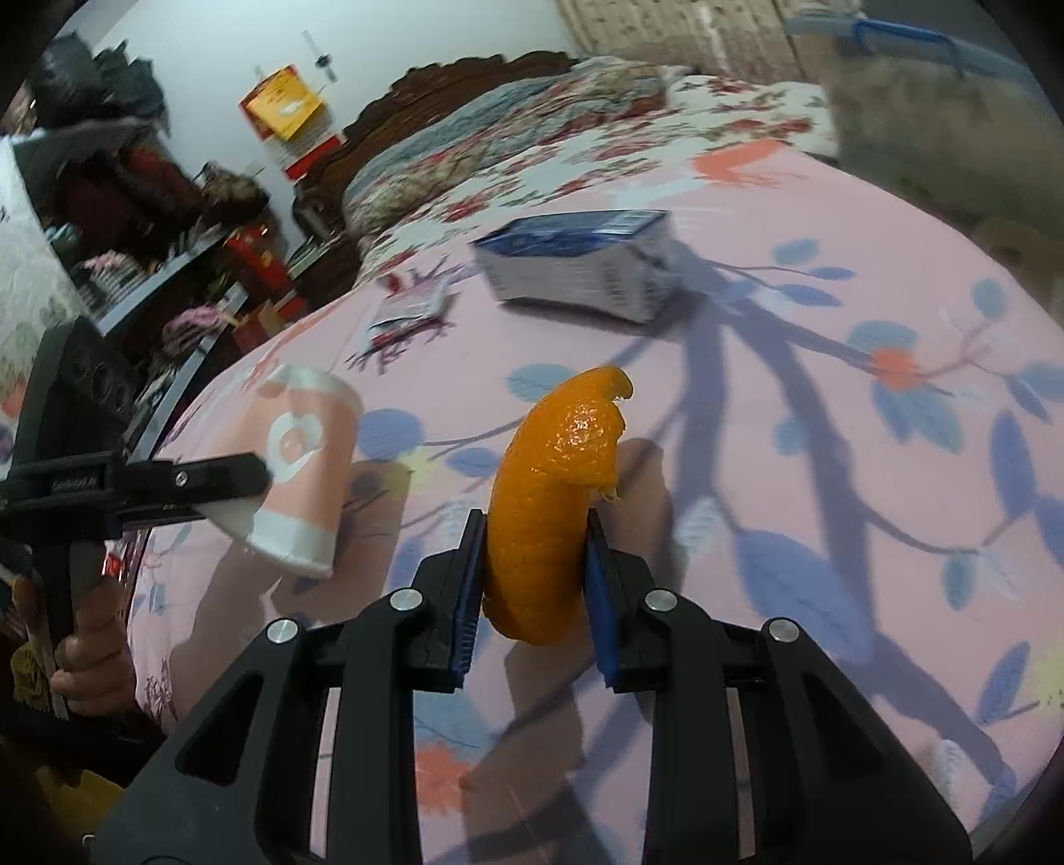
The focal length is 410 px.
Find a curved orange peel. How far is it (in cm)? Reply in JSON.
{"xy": [552, 506], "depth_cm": 10.0}
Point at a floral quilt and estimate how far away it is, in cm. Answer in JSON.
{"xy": [506, 140], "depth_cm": 120.7}
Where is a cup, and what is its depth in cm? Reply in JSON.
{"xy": [293, 473], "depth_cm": 14.9}
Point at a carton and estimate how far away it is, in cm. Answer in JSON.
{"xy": [579, 263], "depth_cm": 19.0}
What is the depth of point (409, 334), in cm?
30.5
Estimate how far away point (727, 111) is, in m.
0.786
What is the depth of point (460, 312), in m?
0.295
